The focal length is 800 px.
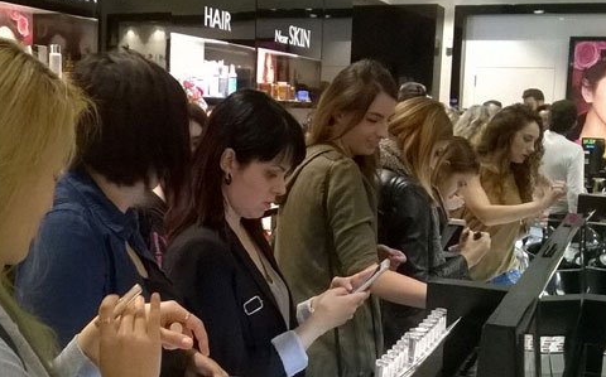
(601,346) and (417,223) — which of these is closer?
(601,346)

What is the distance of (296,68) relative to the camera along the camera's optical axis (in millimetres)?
7040

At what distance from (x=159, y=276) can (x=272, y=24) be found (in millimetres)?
4861

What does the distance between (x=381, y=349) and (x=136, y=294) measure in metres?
1.43

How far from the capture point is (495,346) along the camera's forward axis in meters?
1.08

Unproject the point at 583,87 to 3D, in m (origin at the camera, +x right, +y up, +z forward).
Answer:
(3.29, 1.18, 9.42)

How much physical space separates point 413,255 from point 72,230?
54.5 inches

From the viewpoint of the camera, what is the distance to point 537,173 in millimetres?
4048

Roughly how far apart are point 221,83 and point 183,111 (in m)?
4.32

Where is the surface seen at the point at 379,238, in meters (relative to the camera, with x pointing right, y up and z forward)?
(0.24, -0.16, 2.50)

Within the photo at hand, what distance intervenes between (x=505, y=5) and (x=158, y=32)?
613 centimetres

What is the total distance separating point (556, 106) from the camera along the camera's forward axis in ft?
19.0

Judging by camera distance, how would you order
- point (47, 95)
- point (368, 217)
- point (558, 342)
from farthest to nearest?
point (368, 217)
point (558, 342)
point (47, 95)

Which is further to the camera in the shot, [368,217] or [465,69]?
[465,69]

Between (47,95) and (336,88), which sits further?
(336,88)

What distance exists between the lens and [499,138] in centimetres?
385

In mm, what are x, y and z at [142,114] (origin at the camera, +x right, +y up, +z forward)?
(-270, 125, 1338)

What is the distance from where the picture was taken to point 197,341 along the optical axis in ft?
4.27

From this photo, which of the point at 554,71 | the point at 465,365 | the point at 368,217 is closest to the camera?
the point at 465,365

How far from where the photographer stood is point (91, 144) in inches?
52.2

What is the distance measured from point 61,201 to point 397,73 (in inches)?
340

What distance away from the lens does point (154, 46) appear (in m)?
4.61

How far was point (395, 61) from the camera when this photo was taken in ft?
31.5
